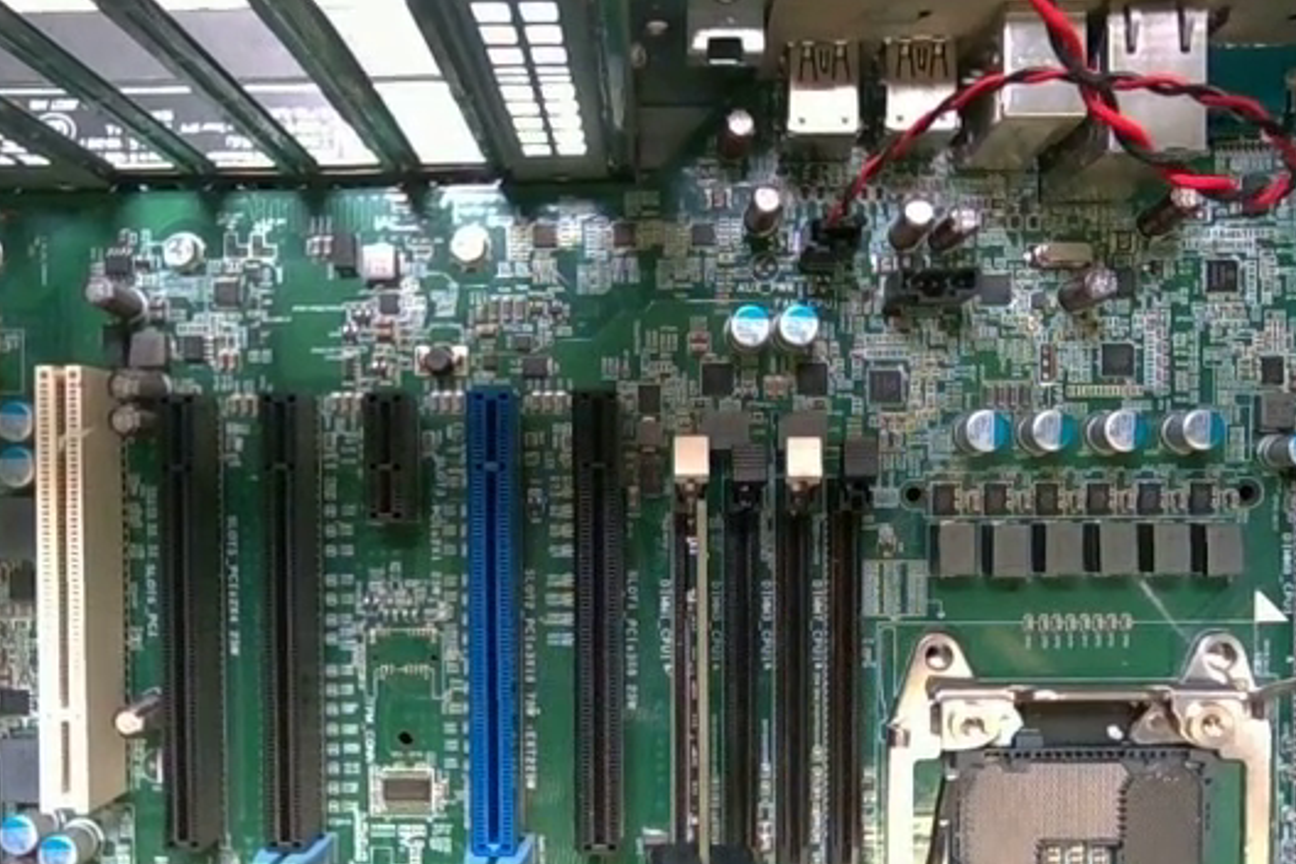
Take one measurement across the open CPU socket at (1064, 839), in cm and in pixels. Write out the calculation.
Actual size ≈ 7.6 cm
Edge pixels: (890, 837), (1268, 842)
Apparent size = √((1268 - 890)² + (842 - 837)²) = 378 px
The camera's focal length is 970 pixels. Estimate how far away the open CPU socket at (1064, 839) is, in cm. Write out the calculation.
Distance from the camera = focal length · actual size / apparent size = 970 · 7.6 / 378 = 19.5 cm
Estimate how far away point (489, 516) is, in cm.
18.8
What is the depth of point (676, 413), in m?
0.194
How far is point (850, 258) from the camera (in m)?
0.186
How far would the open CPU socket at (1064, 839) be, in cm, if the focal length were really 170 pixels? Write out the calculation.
Distance from the camera = focal length · actual size / apparent size = 170 · 7.6 / 378 = 3.4 cm
